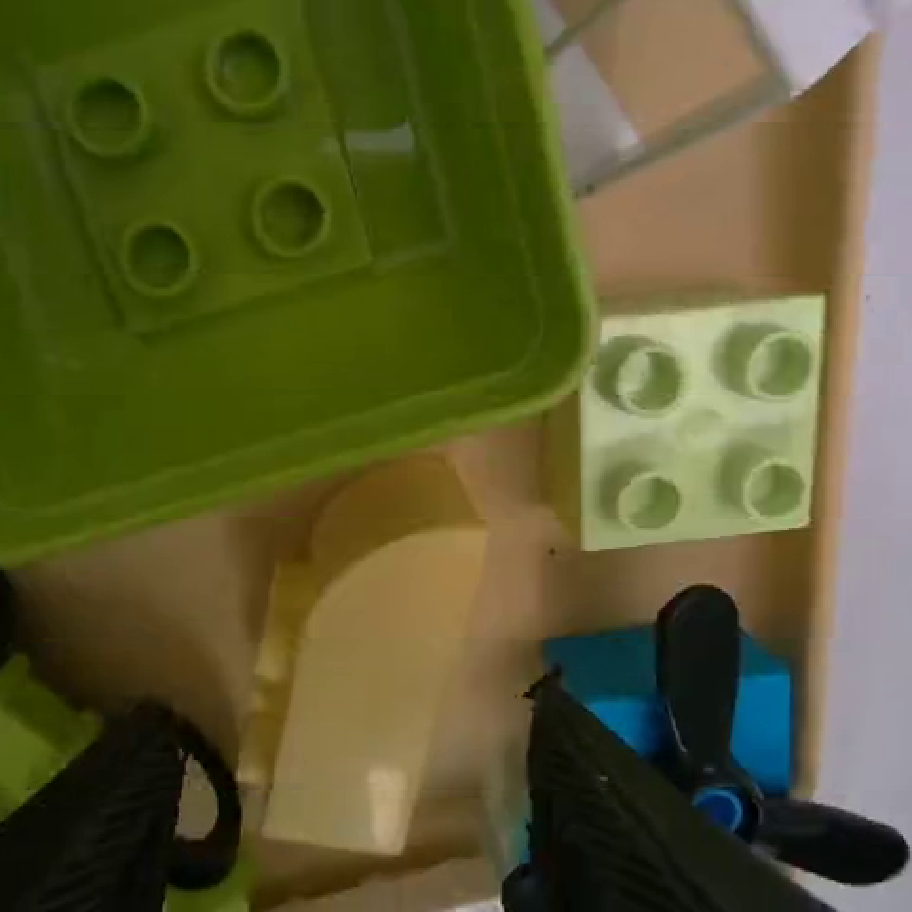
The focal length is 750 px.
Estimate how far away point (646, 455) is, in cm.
9.7
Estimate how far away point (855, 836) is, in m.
0.109
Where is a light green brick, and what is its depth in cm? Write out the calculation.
Position in the image: (703, 418)
Edges: (579, 436), (817, 410)
Size in pixels = sqrt((817 - 579)^2 + (436 - 410)^2) = 239 px
Physical size ≈ 3.2 cm
Depth = focal length * physical size / size in pixels = 750 * 3.2 / 239 = 10.0 cm
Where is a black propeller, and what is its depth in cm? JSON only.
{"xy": [703, 722], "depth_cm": 10.2}
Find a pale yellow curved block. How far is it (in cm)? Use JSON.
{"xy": [377, 686], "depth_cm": 9.2}
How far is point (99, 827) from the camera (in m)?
0.067
